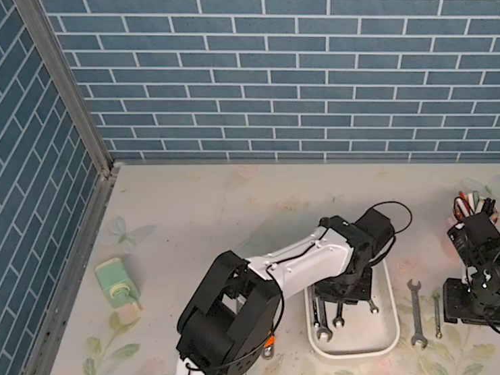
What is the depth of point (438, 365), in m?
0.909
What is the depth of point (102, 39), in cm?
101.0
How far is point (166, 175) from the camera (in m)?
1.213
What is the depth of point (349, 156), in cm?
126.2
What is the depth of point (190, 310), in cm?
59.3
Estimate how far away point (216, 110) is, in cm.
114.9
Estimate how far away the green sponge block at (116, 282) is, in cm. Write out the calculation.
Real span: about 9.8 cm
Endpoints: (106, 259), (126, 305)
Span in the image = sqrt((126 - 106)^2 + (305 - 259)^2) = 50 px
Focal length: about 500 px
Distance = focal length * real span / span in the image = 500 * 9.8 / 50 = 98.0 cm
